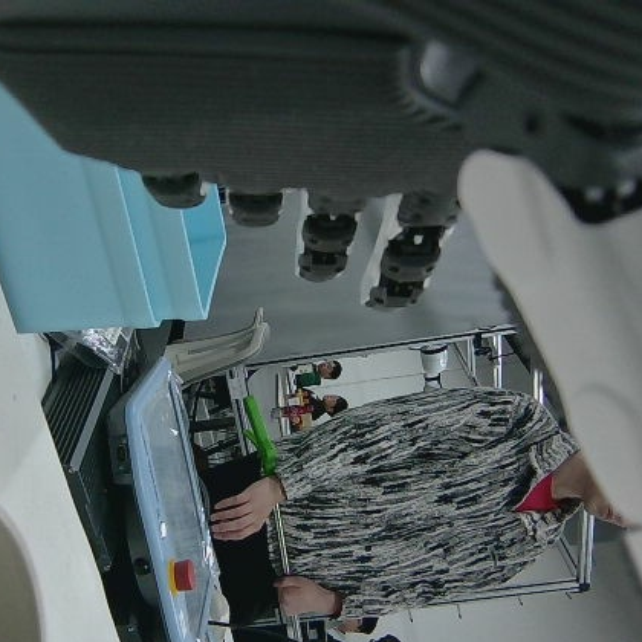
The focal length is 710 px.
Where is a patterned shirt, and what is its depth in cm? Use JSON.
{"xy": [404, 488], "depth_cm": 151.0}
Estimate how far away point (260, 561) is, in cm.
154.1
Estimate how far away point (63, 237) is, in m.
0.424
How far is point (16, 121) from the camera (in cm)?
39.6
